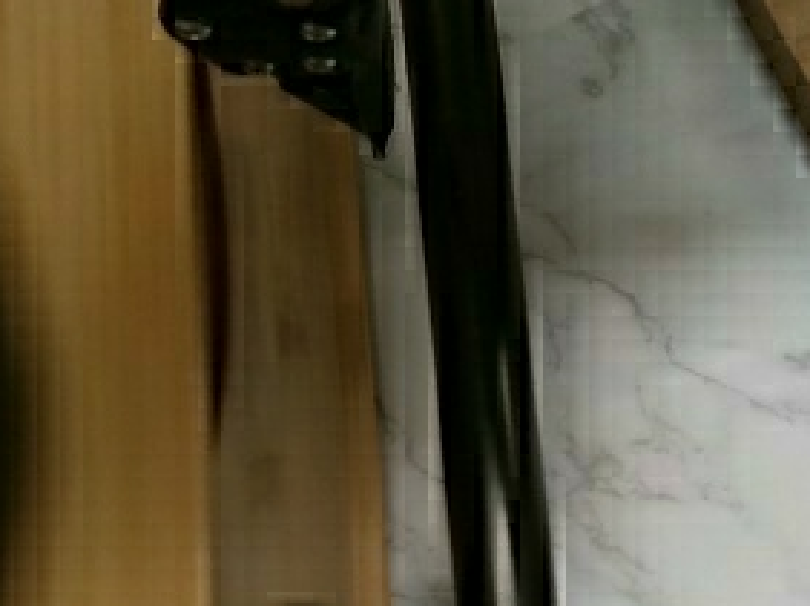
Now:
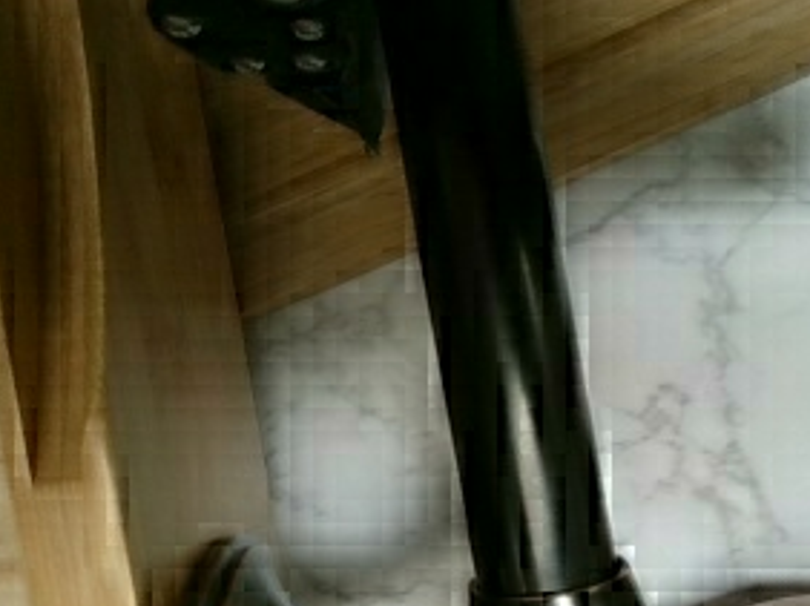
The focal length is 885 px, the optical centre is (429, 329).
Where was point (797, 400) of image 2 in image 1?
out of view
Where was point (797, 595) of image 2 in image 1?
out of view
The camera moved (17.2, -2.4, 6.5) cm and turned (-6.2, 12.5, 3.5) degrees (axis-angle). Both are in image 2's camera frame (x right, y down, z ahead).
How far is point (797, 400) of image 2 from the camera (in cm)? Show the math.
Same point in image 1: out of view, so can't triangulate
Depth by eye ≈ 21.7 cm
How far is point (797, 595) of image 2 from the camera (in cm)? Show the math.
Same point in image 1: out of view, so can't triangulate
Depth by eye ≈ 21.6 cm
